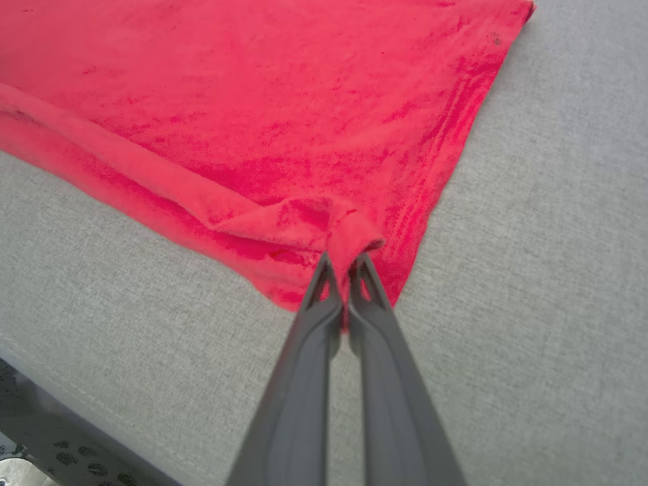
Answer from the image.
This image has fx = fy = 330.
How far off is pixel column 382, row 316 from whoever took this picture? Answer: 7.8 cm.
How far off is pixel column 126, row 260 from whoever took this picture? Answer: 18.5 cm.
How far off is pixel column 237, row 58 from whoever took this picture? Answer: 21.7 cm.
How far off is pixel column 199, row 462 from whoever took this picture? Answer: 16.2 cm.
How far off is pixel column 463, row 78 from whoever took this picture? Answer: 19.8 cm.
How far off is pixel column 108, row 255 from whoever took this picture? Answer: 18.7 cm.
